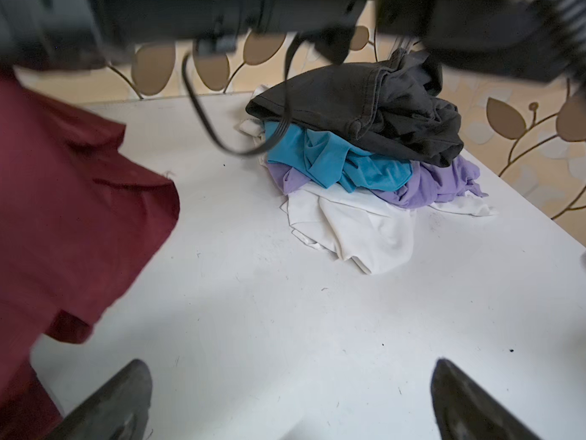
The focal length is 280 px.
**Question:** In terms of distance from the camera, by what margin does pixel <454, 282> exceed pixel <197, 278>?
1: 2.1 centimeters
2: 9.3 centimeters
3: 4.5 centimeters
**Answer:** 2

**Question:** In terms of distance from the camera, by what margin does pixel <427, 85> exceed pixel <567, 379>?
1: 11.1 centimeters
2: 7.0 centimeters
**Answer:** 1

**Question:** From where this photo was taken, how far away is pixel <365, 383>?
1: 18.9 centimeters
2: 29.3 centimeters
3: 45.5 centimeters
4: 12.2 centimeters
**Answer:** 2

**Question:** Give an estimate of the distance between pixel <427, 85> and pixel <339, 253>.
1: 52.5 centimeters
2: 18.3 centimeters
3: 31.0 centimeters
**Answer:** 3

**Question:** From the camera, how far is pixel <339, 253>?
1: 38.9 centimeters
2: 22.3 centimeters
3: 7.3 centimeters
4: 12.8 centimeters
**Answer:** 1

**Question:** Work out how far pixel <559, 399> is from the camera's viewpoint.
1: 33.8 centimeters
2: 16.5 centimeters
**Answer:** 1

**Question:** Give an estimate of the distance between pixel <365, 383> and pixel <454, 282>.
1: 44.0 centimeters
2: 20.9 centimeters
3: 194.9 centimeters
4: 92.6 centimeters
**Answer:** 2

